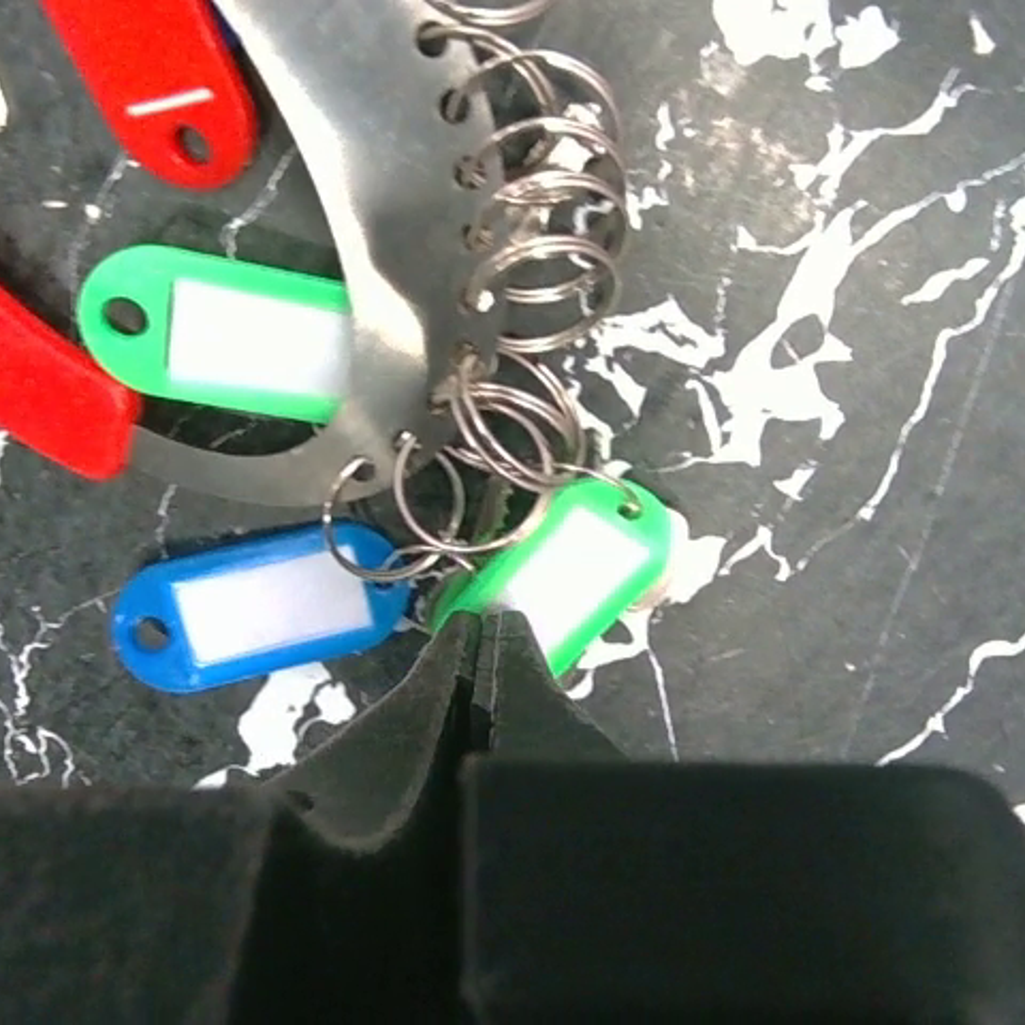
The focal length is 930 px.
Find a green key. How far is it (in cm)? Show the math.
Location: (218, 332)
Edge pixels: (77, 305), (348, 356)
Size in the image = √((348 − 77)² + (356 − 305)²) = 276 px
Physical size ≈ 3.7 cm
Depth = focal length × physical size / size in the image = 930 × 3.7 / 276 = 12.5 cm
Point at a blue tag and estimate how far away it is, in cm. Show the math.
Location: (248, 609)
Edge pixels: (114, 643), (367, 581)
Size in the image = √((367 − 114)² + (643 − 581)²) = 260 px
Physical size ≈ 4.3 cm
Depth = focal length × physical size / size in the image = 930 × 4.3 / 260 = 15.4 cm
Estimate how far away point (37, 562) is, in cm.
15.6
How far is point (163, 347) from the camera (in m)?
0.128
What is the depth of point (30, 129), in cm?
13.0
